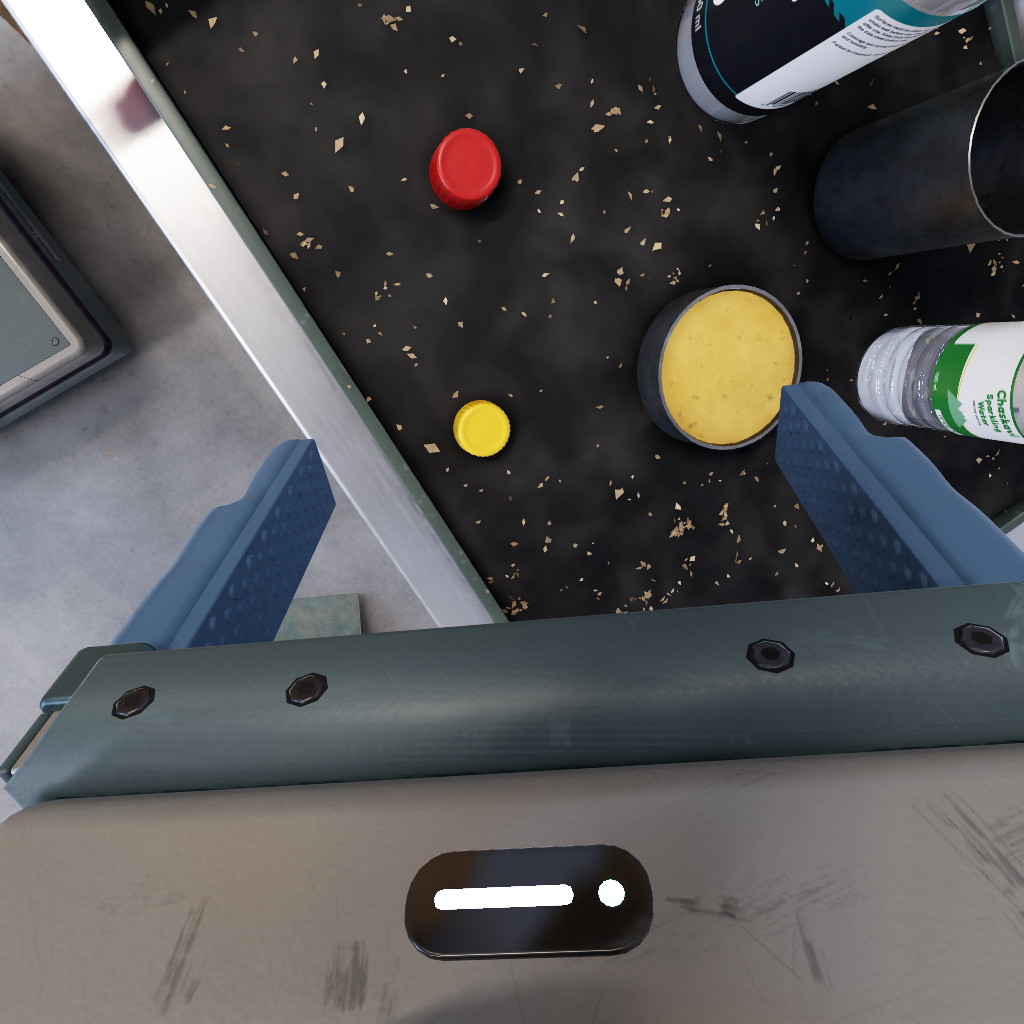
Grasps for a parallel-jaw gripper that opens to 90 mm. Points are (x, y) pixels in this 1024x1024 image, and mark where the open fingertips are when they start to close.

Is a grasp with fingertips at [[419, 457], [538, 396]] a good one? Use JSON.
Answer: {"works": true}

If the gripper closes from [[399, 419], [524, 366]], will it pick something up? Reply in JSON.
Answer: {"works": false, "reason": "slips"}

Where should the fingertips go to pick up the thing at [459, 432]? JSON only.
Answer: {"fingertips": [[456, 466], [501, 387]]}

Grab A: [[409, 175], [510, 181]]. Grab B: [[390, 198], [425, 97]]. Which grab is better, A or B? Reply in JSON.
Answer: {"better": "A", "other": "misses"}

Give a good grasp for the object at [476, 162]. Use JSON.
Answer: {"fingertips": [[419, 132], [502, 212]]}

